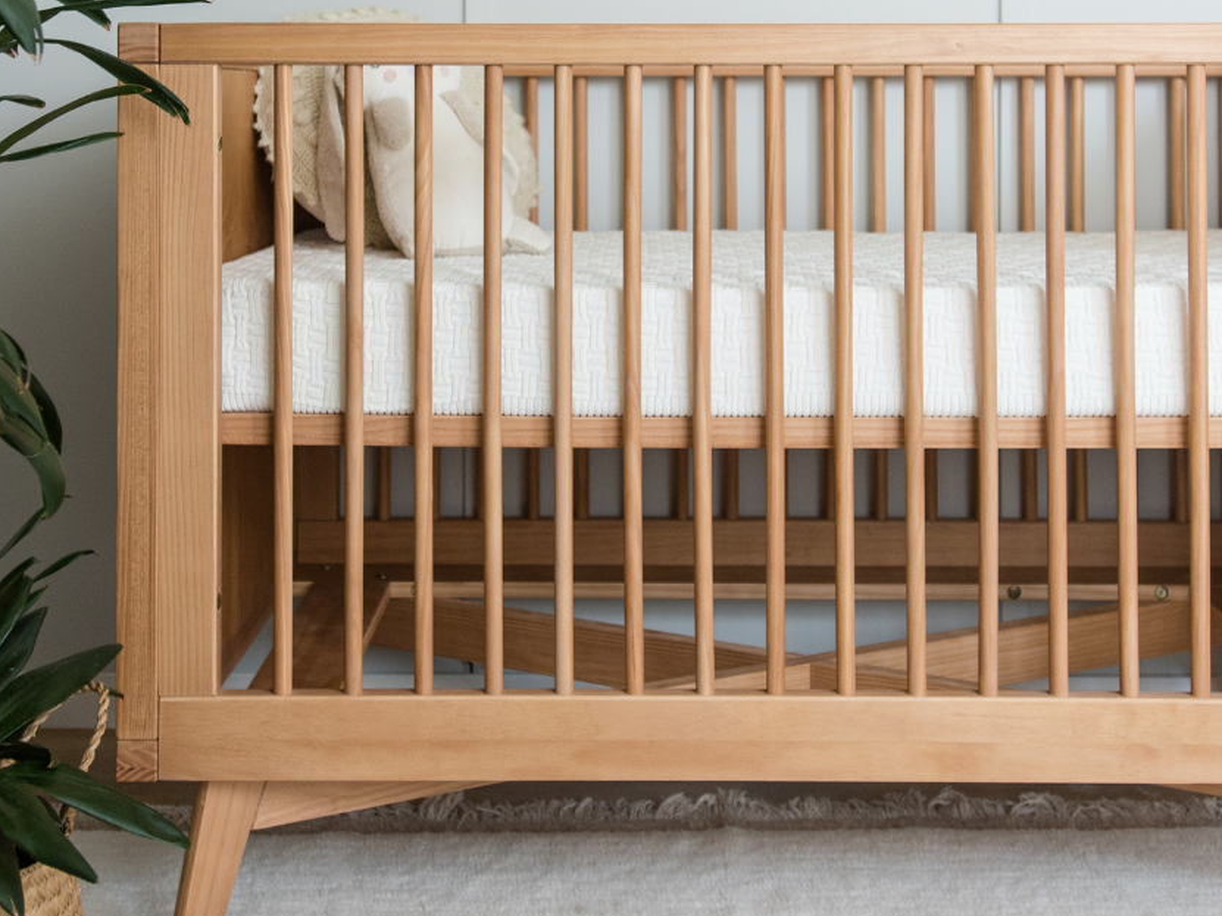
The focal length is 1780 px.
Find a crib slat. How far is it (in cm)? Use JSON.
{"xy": [284, 375], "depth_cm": 173.6}
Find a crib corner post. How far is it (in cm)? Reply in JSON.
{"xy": [169, 399], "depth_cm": 173.6}
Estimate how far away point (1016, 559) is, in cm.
238.3
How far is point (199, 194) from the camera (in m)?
1.737
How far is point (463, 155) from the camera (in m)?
2.165
